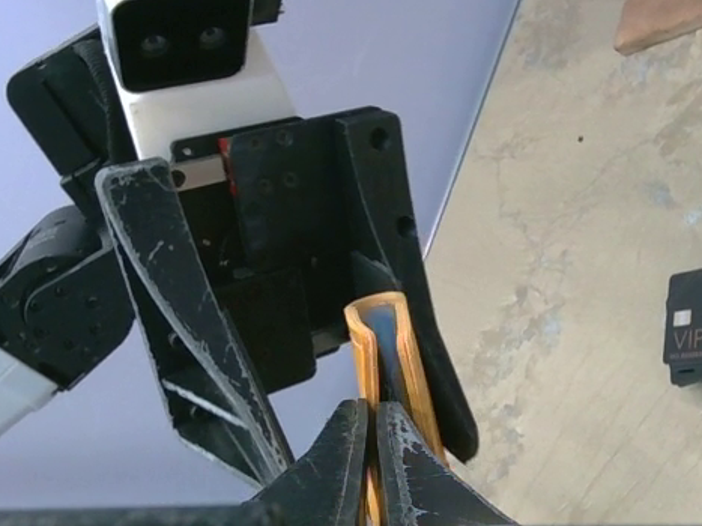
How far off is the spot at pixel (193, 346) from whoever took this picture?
19.2 cm

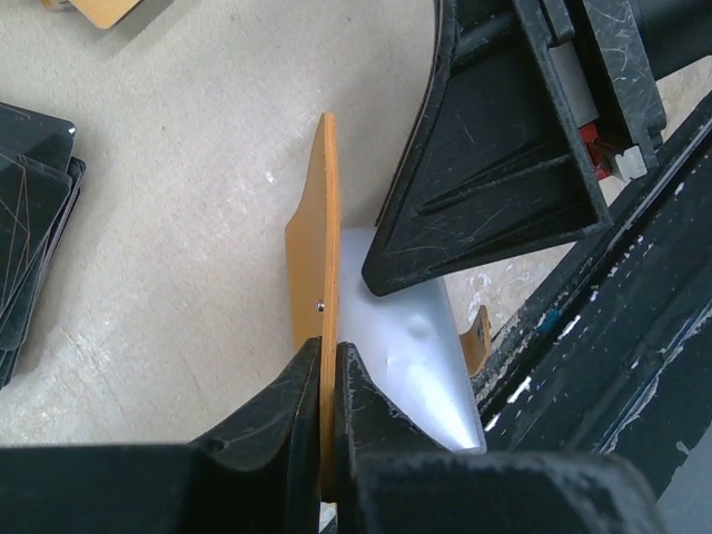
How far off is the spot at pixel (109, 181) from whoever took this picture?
20.6 cm

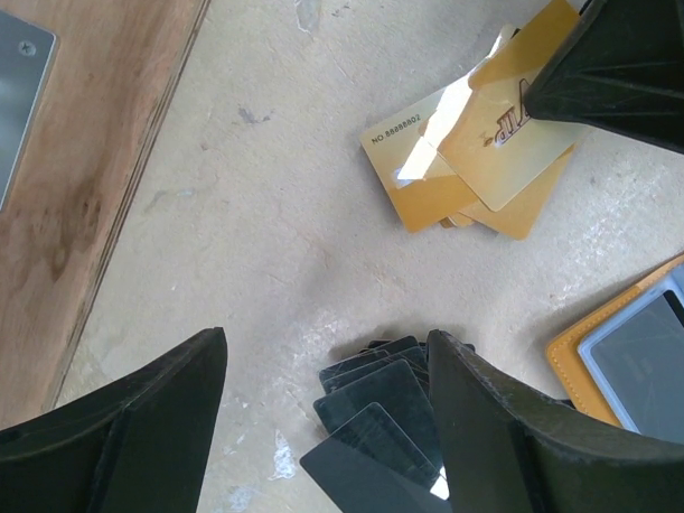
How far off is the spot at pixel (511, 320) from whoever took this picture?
25.0 cm

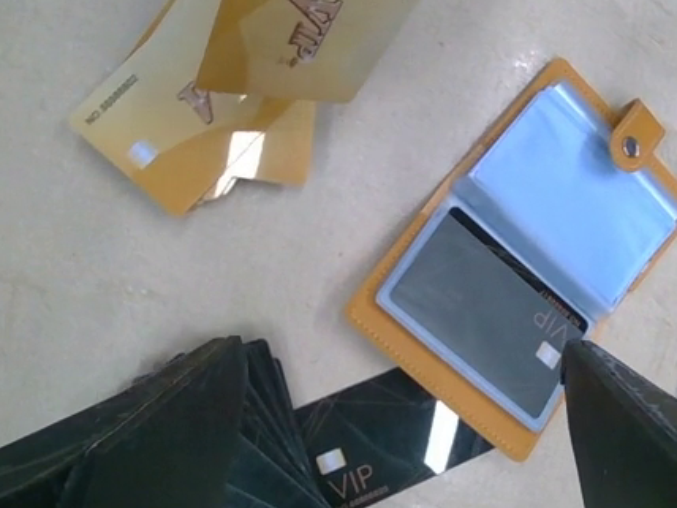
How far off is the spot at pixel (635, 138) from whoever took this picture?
29.1 cm

